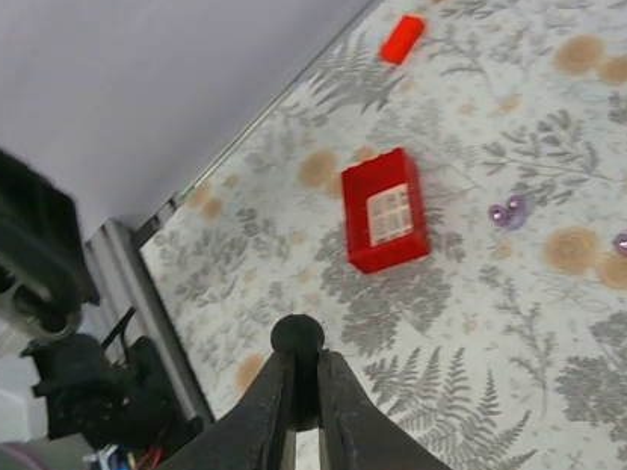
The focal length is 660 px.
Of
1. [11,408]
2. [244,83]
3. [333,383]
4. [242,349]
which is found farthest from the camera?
[244,83]

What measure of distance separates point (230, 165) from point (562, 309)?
0.424 m

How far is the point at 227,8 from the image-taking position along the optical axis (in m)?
0.763

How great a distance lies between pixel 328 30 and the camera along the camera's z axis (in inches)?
31.57

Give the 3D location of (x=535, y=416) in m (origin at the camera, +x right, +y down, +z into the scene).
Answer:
(0.158, 0.129, 0.455)

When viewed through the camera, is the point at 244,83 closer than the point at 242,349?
No

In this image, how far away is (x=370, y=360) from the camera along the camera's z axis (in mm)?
550

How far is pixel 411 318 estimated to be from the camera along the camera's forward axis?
0.546 metres

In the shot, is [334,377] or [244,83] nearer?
[334,377]

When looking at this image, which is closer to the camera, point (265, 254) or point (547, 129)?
point (547, 129)

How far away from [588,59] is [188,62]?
44.1 centimetres

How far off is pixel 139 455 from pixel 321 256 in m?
0.266

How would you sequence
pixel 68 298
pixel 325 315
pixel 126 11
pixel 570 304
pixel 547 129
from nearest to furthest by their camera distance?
1. pixel 68 298
2. pixel 570 304
3. pixel 547 129
4. pixel 325 315
5. pixel 126 11

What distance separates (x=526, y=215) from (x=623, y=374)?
0.487 ft

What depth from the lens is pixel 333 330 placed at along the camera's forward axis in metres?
0.585

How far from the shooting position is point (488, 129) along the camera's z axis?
1.920ft

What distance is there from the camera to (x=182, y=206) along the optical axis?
2.566 feet

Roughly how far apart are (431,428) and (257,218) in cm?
30.8

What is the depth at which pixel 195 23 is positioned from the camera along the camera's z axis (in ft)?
2.481

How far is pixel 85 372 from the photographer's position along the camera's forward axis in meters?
0.547

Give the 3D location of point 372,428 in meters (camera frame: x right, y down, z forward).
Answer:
(0.009, 0.028, 0.093)

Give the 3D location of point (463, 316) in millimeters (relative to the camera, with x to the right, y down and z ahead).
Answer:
(120, 66, 521)

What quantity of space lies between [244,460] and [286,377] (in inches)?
1.78
